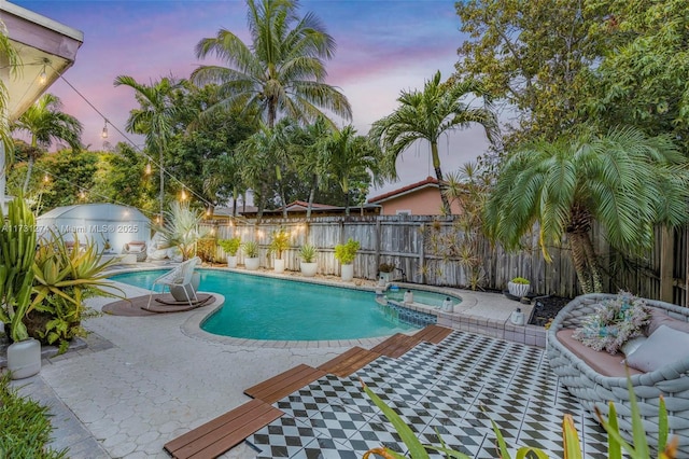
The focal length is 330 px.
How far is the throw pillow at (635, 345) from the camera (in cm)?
297.3
